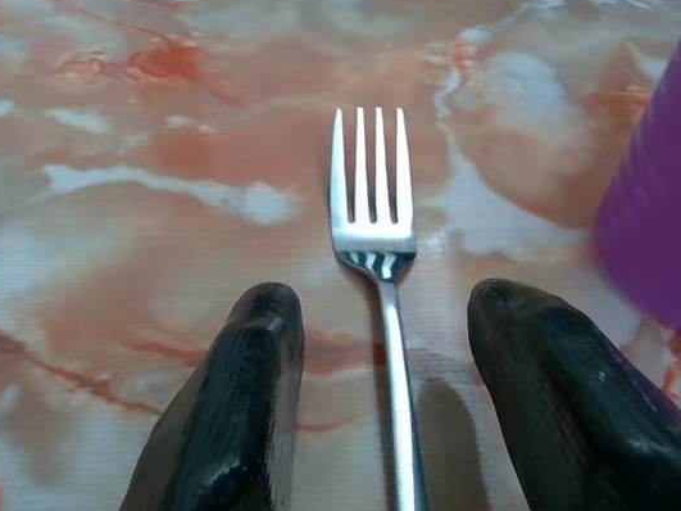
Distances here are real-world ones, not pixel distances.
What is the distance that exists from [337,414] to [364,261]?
42 mm

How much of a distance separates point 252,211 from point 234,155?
0.084 feet

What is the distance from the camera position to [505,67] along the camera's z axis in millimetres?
211

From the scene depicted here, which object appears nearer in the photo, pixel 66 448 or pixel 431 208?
pixel 66 448

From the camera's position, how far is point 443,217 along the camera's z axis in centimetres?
15.1

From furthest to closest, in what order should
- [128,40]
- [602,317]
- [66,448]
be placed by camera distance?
[128,40] > [602,317] > [66,448]

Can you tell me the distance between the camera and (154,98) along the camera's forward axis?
18.2cm

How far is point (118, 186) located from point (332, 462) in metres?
0.101

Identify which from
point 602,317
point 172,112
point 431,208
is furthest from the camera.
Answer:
point 172,112

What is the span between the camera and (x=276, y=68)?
0.651 ft

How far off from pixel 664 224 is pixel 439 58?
123mm

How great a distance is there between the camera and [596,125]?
18.9 cm

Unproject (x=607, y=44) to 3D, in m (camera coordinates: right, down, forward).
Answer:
(0.118, -0.093, 0.231)

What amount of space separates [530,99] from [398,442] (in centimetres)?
14.6

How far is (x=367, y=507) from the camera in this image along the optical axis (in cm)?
9.8

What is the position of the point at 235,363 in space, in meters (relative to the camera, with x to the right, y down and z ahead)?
(-0.014, 0.015, 0.070)

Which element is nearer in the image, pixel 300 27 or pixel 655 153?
pixel 655 153

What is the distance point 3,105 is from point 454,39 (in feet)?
0.576

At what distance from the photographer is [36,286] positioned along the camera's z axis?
0.128 metres

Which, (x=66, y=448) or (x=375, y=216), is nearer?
(x=66, y=448)

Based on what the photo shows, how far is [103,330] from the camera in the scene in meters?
0.121

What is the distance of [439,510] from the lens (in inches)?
3.92

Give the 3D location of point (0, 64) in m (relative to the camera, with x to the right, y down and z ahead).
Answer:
(-0.126, -0.070, 0.190)
